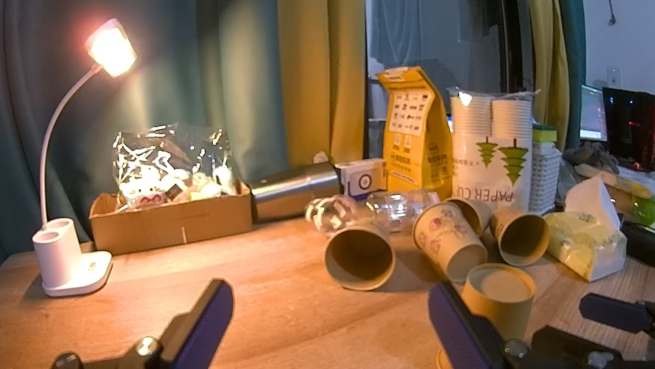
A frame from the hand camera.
Q: Within the frame, could more equal-width items be lined up side by side to the left of the cardboard box at <172, 223> than to its right?
[A] yes [B] no
A: [B]
Q: Splitting the photo down the middle, which half would be safe to throw away if the cardboard box at <172, 223> is needed, right or left?
[A] left [B] right
A: [B]
